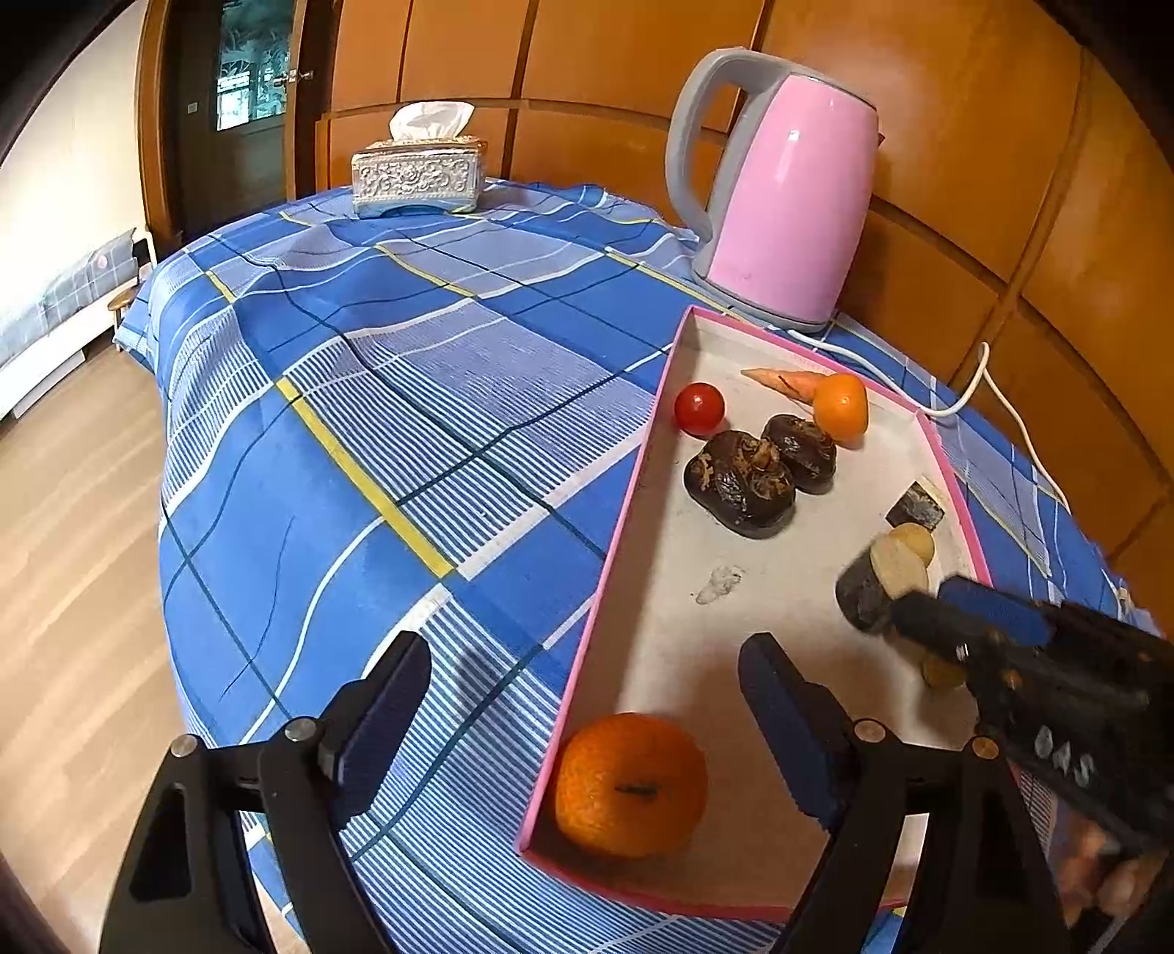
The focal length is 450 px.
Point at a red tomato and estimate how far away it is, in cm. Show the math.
Position in the image: (698, 409)
Edge pixels: (699, 382), (699, 437)
Apparent span = 437 − 382 = 55 px
Real span ≈ 2.7 cm
Distance from the camera = focal length × real span / apparent span = 450 × 2.7 / 55 = 22.1 cm
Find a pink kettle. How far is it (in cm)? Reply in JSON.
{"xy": [780, 227], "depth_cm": 28.5}
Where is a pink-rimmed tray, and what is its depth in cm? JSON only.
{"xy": [658, 650], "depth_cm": 14.4}
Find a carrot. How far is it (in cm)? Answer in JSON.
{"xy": [800, 385], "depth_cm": 25.8}
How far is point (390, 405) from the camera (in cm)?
20.4
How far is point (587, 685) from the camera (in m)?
0.132
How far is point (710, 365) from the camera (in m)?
0.275
